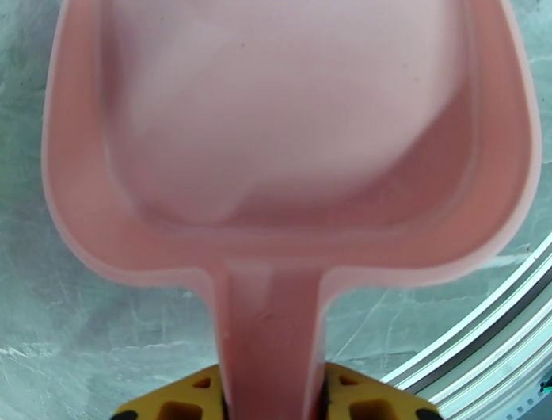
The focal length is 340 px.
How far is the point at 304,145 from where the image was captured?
97mm

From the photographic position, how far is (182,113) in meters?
0.099

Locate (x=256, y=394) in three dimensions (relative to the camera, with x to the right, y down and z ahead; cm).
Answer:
(-0.4, 4.0, 6.4)

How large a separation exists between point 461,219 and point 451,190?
0.013 m

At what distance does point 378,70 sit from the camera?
89 mm

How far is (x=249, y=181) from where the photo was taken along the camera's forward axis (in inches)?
3.97

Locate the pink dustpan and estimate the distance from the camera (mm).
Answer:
[287, 108], 95 mm

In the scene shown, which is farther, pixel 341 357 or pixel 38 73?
pixel 341 357

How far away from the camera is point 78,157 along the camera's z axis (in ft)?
0.285

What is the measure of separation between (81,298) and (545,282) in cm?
24.9

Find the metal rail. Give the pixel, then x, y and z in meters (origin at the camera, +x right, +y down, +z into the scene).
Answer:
[515,304], at (0.129, 0.051, 0.137)

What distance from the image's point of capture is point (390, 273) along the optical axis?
0.065m

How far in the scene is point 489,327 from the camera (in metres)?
0.142

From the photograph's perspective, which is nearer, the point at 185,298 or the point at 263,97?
the point at 263,97

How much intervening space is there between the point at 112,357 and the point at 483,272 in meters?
0.199

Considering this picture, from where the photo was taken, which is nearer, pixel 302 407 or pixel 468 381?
pixel 302 407

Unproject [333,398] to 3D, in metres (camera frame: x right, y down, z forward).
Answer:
(0.014, 0.045, 0.070)

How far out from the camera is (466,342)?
14.5 cm

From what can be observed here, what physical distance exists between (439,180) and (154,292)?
123mm
